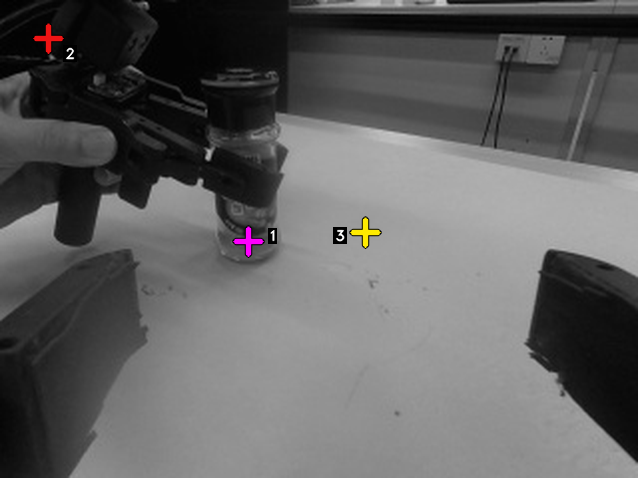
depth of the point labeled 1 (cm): 25.8
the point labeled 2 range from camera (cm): 19.9
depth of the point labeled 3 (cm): 30.1
